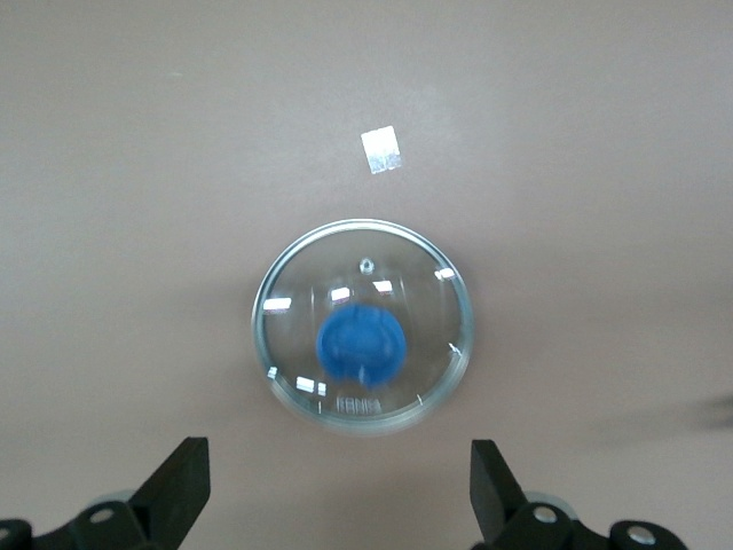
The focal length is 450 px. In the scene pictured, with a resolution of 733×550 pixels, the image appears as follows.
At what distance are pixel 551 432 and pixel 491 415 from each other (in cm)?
5.5

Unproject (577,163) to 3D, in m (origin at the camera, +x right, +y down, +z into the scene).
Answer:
(0.158, -0.089, 0.335)

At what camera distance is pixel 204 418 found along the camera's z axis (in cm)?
37.0

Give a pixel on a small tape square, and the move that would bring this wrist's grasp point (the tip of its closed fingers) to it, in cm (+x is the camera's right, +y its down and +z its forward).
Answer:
(381,150), offset (1.9, -15.9, 16.8)

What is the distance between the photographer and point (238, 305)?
35.3 centimetres

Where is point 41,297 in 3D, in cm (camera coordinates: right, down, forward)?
(-26.0, 1.4, 34.8)

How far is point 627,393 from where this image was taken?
1.219 ft

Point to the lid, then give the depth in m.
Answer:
(363, 340), 0.329 m

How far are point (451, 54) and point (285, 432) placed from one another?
0.33 m

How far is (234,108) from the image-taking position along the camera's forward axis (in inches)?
12.81

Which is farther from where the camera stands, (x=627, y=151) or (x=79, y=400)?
(x=79, y=400)

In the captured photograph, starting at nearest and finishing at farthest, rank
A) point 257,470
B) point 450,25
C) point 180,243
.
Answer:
point 450,25 → point 180,243 → point 257,470

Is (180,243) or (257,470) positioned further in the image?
(257,470)

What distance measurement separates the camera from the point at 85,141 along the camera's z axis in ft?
1.07

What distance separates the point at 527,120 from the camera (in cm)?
33.0

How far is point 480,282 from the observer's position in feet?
1.15

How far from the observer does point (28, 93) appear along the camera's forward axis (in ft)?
1.06

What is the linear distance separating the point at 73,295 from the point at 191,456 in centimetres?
28.1

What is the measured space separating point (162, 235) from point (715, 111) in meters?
0.43
